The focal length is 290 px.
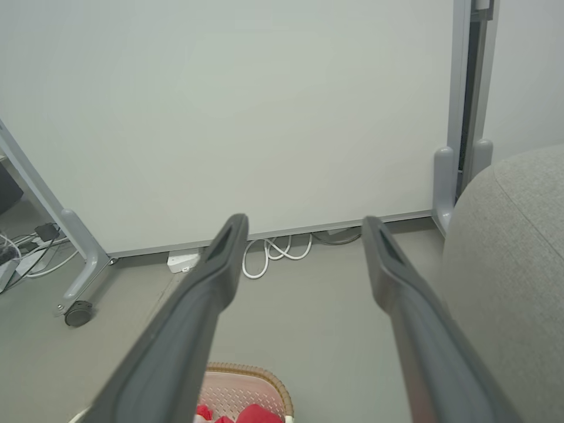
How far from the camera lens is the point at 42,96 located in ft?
2.044

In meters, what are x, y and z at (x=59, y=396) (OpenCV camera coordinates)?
(-0.466, 0.386, 0.618)

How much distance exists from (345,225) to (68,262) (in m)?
0.974

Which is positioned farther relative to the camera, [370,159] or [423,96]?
[370,159]

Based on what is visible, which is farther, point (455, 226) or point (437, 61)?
point (437, 61)

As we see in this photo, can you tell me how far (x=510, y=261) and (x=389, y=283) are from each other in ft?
0.834

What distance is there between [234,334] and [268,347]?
0.091 m

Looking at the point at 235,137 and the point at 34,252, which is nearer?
the point at 235,137

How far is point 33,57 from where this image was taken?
57.9cm

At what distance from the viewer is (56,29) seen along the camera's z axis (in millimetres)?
543

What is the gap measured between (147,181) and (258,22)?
1.441ft

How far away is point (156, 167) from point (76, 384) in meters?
0.497

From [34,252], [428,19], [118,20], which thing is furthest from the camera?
[34,252]

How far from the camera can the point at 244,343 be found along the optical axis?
60.5 cm

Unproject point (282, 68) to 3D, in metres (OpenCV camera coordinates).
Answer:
(0.002, -0.267, 0.535)

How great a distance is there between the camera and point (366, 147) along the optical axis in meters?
0.603

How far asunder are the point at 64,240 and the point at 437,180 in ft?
4.371

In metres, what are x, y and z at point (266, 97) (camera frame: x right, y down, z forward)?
(-0.030, -0.224, 0.569)

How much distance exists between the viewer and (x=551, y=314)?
7.70 inches

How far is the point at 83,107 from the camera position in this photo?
627 mm

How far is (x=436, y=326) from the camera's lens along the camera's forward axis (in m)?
0.062

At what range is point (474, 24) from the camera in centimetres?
45.9

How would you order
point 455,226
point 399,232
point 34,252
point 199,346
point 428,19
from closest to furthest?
point 199,346, point 455,226, point 428,19, point 399,232, point 34,252
